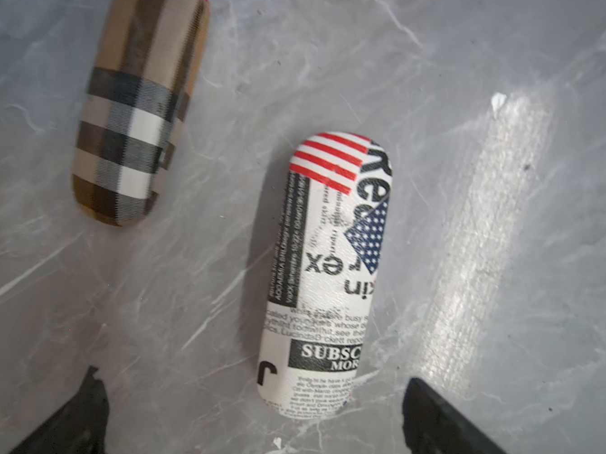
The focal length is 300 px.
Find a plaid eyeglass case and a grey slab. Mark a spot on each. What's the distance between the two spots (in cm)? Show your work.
Plaid eyeglass case: at (154, 38), depth ≈ 17.9 cm
Grey slab: at (543, 256), depth ≈ 17.8 cm
Offset in the image plane ≈ 25.8 cm
Depth offset = 17.9 − 17.8 = 0.1 cm
Straight-line distance = √(offset in the image plane² + depth offset²) = √(25.8² + 0.1²) = 25.8 cm
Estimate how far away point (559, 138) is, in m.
0.174
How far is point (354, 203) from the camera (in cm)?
16.4
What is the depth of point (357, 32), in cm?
19.1
